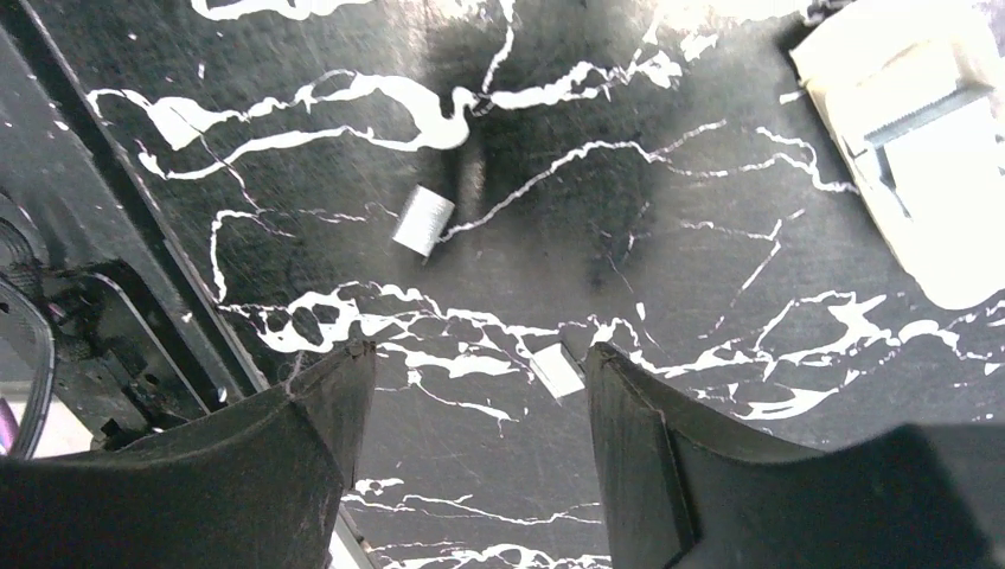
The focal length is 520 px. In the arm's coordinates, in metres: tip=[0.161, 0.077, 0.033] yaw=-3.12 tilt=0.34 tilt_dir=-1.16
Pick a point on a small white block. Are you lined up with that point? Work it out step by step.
Small white block: at (552, 364)
Going straight down, the gripper lands at: (488, 304)
Gap right in the image ~ 0.022 m
Gap up in the image ~ -0.023 m
Image right, in the arm's axes = (cos(yaw), sin(yaw)) = (cos(-3.12), sin(-3.12)) = (-1.000, -0.022)
Image up, in the arm's axes = (-sin(yaw), cos(yaw)) = (0.022, -1.000)
Move = gap right * image right + gap up * image up = 0.022 * (-1.000, -0.022) + (-0.023) * (0.022, -1.000) = (-0.023, 0.023) m
New position = tip + move = (0.161, 0.077) + (-0.023, 0.023) = (0.138, 0.100) m
Length of the move = sqrt((-0.023)**2 + 0.023**2) = 0.033 m
Lined up (within 0.02 m)? 0.033 >= 0.02, so no
